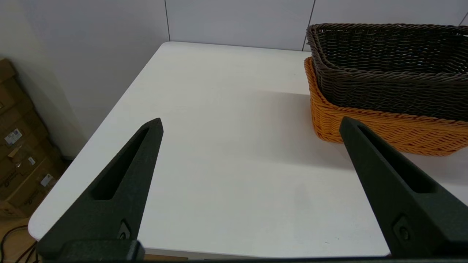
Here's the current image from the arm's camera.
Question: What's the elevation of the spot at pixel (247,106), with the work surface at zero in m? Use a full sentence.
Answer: The spot at pixel (247,106) is 0.000 m above the work surface.

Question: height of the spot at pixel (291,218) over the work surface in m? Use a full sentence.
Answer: Relative to the work surface, the height of the spot at pixel (291,218) is 0.000 m.

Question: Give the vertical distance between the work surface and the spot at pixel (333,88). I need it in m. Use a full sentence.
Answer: The spot at pixel (333,88) is 0.109 m above the work surface.

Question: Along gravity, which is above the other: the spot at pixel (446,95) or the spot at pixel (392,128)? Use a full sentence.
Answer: Of the spot at pixel (446,95) and the spot at pixel (392,128), the spot at pixel (446,95) is higher.

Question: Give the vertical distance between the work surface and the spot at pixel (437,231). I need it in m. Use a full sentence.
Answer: The spot at pixel (437,231) is 0.215 m above the work surface.

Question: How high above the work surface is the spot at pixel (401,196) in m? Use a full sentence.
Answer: Measured up from the work surface, the spot at pixel (401,196) is at 0.210 m.

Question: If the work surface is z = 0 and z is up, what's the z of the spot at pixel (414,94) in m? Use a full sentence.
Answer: Relative to the work surface, the height of the spot at pixel (414,94) is 0.123 m.

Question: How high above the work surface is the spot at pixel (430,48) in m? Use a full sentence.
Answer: The spot at pixel (430,48) is 0.130 m above the work surface.

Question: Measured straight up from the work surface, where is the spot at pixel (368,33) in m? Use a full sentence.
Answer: The spot at pixel (368,33) is 0.142 m above the work surface.

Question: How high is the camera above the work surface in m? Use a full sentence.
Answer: The camera is 0.271 m above the work surface.

